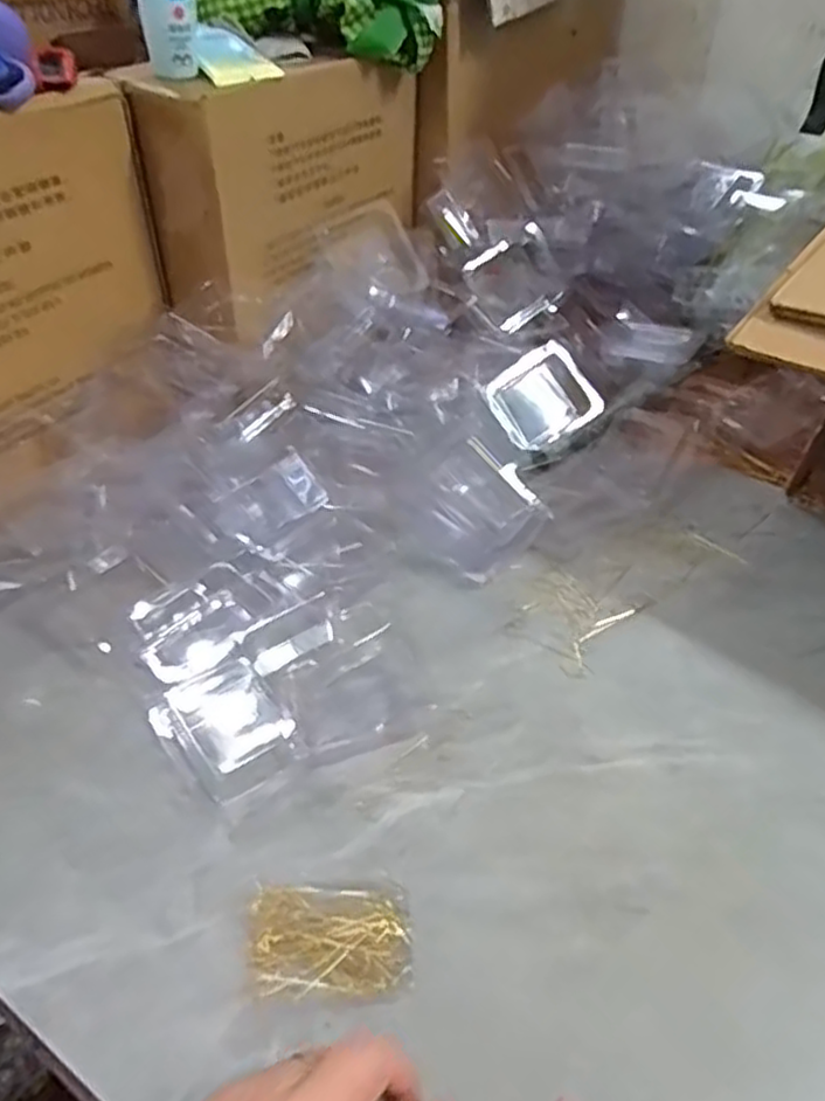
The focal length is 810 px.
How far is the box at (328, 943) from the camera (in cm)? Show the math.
Edge pixels: (246, 943), (411, 943)
Real span ≈ 7.7 cm
Span in pixels = 411 - 246 = 165 px
Distance = focal length * real span / span in pixels = 810 * 7.7 / 165 = 37.8 cm
